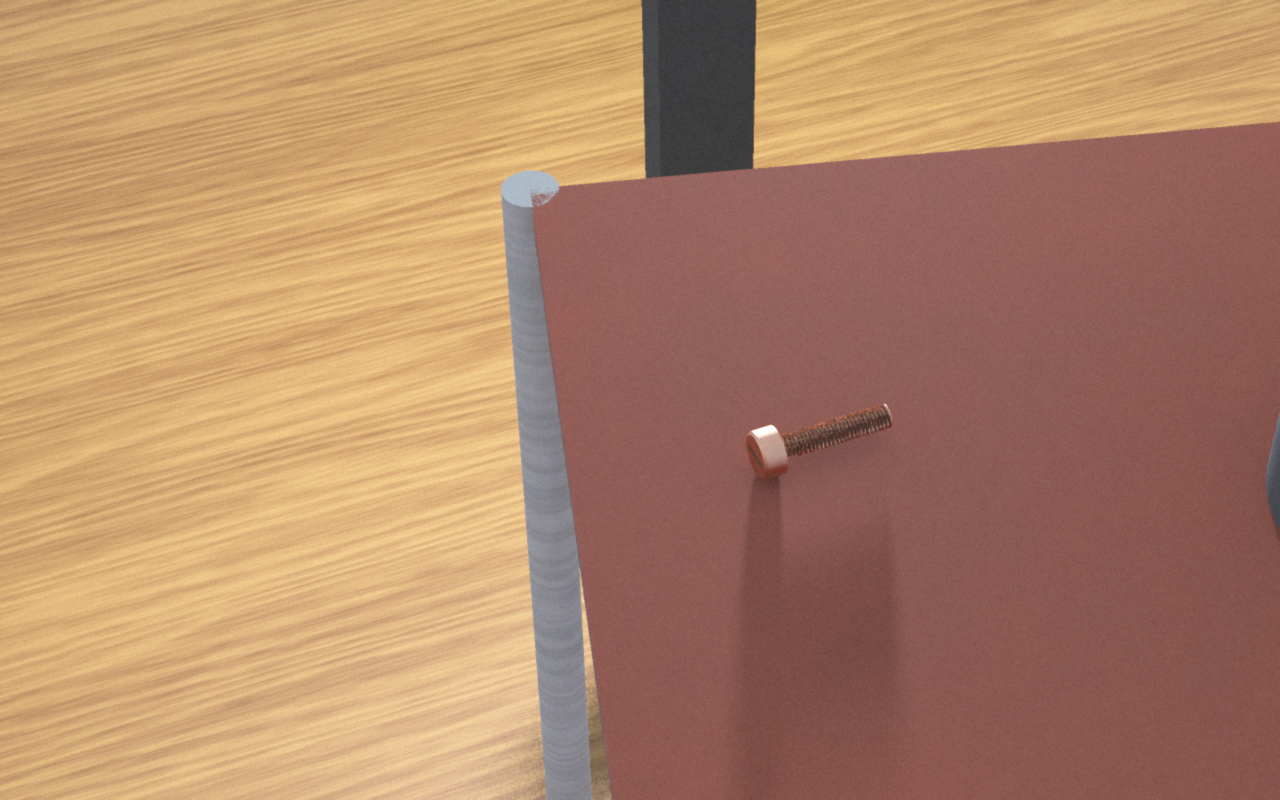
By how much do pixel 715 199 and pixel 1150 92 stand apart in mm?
2434

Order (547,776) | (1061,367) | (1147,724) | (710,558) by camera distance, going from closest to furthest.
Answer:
(1147,724) < (710,558) < (1061,367) < (547,776)

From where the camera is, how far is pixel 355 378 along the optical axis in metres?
2.504

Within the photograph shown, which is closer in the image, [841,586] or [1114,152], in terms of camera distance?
[841,586]

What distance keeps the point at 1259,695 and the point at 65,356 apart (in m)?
2.253

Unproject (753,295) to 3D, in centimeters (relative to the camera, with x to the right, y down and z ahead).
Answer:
(2.3, -2.1, 48.4)

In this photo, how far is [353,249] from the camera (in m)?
2.658

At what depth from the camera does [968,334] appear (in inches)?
18.68

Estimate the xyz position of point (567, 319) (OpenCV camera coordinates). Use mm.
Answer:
(-15, -16, 480)

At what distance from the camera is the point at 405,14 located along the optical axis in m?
2.992

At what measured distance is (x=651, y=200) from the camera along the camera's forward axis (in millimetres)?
507

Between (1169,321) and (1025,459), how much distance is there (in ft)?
0.168

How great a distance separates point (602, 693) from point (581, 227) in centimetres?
12.7

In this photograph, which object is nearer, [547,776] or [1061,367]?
[1061,367]

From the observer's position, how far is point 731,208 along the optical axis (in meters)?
0.505

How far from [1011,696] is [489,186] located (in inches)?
92.91

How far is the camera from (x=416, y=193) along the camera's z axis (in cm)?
272.9

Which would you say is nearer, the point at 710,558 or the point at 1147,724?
the point at 1147,724

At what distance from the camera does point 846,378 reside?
18.33 inches

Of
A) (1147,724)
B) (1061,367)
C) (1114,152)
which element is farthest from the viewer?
(1114,152)

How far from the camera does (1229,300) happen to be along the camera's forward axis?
48.0cm

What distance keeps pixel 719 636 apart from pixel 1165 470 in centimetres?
9.4

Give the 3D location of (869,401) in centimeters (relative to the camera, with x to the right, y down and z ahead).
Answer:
(4.5, 0.0, 46.1)
